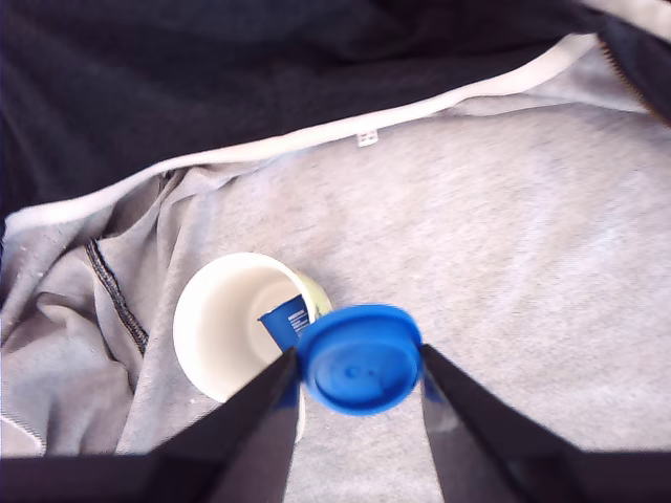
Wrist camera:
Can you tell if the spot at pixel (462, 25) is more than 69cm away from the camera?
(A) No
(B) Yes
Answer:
A
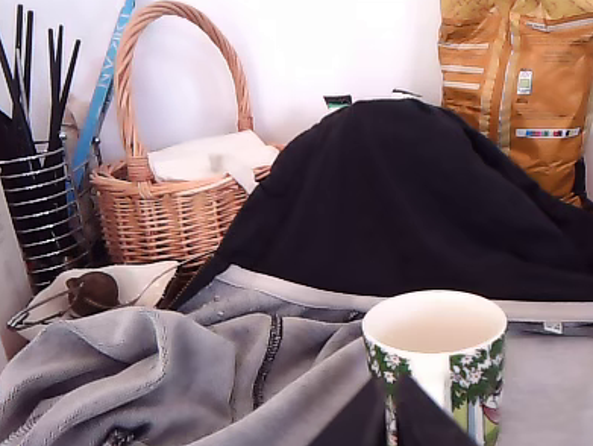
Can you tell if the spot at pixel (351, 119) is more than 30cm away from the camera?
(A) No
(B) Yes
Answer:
B
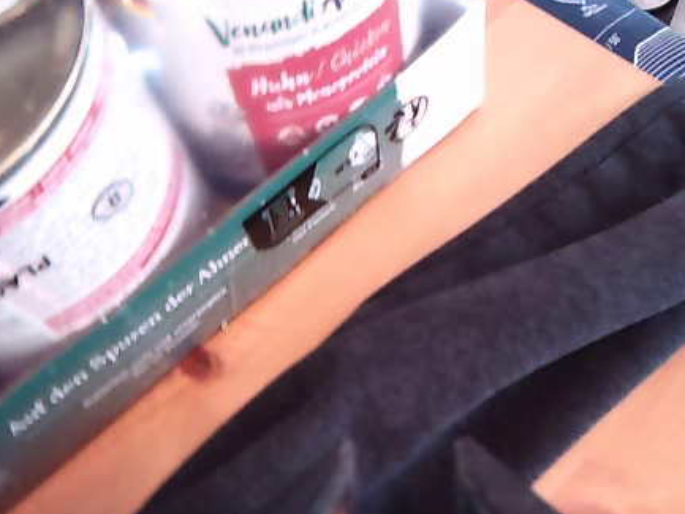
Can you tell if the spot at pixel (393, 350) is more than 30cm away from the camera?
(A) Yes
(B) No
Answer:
B
